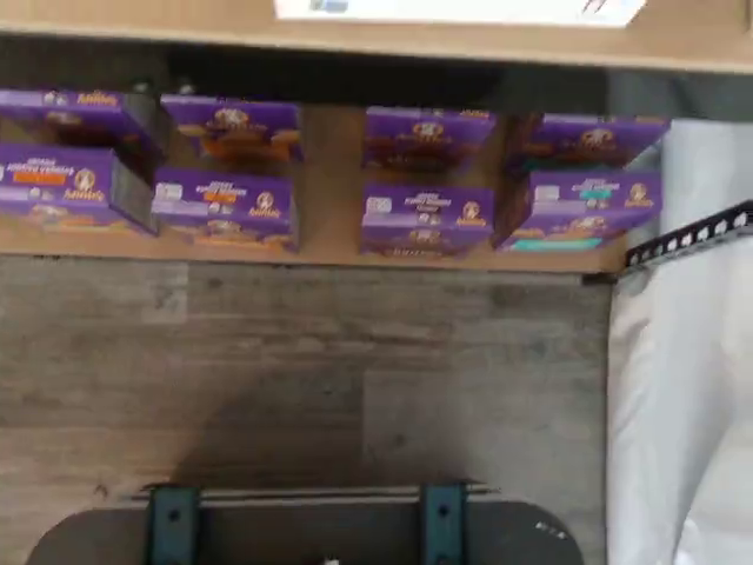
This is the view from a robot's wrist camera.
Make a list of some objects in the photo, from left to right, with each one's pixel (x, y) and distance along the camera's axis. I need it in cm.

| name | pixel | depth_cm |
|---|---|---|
| purple box | [86, 190] | 72.4 |
| purple box | [135, 124] | 78.8 |
| purple box | [205, 206] | 73.0 |
| purple box | [227, 130] | 82.0 |
| purple box | [398, 220] | 74.0 |
| purple box | [407, 139] | 82.5 |
| purple box | [534, 141] | 82.8 |
| purple box | [547, 211] | 75.2 |
| white fabric sheet | [680, 469] | 96.4 |
| black perforated metal strip | [722, 227] | 70.8 |

